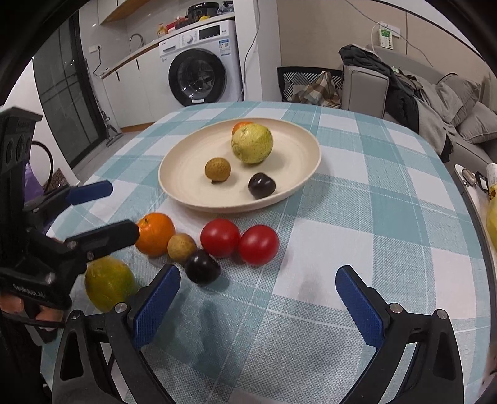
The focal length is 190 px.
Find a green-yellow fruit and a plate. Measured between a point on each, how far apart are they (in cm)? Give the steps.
Green-yellow fruit: at (252, 140), depth ~ 19.2 cm
Plate: at (294, 159), depth ~ 22.7 cm
Gap in the image plane ~ 5.2 cm
Depth gap = 22.7 - 19.2 = 3.5 cm
Straight-line distance = sqrt(gap in the image plane**2 + depth gap**2) = sqrt(5.2**2 + 3.5**2) = 6.3 cm
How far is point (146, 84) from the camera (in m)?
1.195
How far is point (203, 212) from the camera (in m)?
0.189
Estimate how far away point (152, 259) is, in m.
0.156
